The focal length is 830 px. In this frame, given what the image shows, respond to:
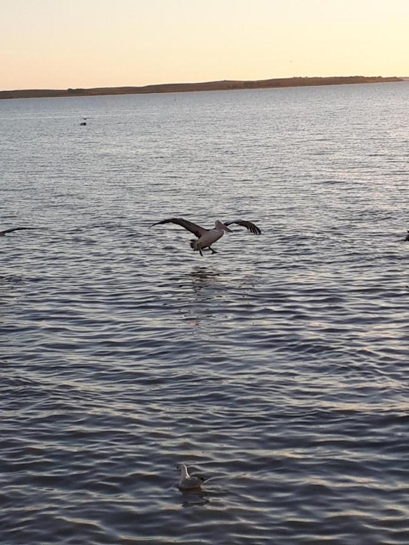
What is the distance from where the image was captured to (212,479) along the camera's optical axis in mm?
11734

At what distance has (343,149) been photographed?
67.9 metres

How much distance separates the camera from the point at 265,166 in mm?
57500

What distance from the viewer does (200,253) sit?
26906 millimetres

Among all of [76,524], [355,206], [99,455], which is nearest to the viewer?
[76,524]

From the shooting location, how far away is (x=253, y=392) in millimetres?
15016

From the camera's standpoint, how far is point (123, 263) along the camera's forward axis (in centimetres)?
2655

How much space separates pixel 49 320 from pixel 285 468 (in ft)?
31.7

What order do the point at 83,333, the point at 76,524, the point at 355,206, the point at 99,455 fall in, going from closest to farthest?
the point at 76,524 → the point at 99,455 → the point at 83,333 → the point at 355,206

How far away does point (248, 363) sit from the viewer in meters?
16.6

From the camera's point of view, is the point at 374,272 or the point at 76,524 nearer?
the point at 76,524

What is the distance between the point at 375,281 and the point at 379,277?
544 mm

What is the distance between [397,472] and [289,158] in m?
52.1

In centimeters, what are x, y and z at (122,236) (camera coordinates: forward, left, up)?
(3138, 310, 137)

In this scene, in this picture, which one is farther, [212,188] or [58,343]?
[212,188]

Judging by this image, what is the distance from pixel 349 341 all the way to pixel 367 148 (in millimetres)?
52867

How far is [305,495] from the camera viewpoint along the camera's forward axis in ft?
37.2

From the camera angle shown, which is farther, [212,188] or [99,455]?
[212,188]

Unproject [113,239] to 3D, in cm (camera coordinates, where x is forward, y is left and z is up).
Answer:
(3081, 340, 123)

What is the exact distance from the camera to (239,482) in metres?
11.7

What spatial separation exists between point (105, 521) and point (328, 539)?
9.49 feet

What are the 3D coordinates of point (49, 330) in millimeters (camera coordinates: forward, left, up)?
(19406, 3621, -1356)

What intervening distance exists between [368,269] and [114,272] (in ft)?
25.0
